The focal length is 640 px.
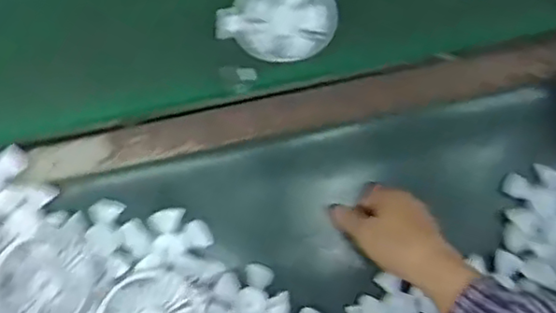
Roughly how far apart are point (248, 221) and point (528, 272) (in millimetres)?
301

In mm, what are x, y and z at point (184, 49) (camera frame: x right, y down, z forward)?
(-112, -128, 757)

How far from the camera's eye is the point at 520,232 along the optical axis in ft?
2.125

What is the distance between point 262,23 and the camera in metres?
0.658

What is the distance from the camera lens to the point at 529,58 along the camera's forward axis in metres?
0.645

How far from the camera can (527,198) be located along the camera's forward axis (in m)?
0.641

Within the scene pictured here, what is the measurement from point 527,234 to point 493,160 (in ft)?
0.259

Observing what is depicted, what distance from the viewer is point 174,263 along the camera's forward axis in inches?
24.33

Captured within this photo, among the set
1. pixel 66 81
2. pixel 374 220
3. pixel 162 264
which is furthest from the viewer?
pixel 66 81

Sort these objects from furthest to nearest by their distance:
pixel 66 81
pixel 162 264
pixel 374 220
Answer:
pixel 66 81, pixel 162 264, pixel 374 220

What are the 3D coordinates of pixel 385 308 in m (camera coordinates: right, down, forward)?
(0.103, 0.145, 0.632)

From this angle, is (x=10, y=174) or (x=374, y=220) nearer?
(x=374, y=220)

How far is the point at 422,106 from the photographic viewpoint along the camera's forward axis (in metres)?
0.681

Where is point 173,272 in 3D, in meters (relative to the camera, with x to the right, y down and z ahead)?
(-0.099, 0.109, 0.617)

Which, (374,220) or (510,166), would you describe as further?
(510,166)

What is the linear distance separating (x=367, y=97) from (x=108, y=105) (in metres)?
0.318

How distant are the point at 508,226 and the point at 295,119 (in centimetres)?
24.3

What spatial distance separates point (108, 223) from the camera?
0.642 meters

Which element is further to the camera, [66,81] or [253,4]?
[66,81]

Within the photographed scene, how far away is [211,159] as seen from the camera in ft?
2.161

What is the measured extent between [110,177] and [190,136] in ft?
0.295

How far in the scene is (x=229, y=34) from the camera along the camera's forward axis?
65.7 centimetres

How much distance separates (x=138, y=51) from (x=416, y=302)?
16.65 inches
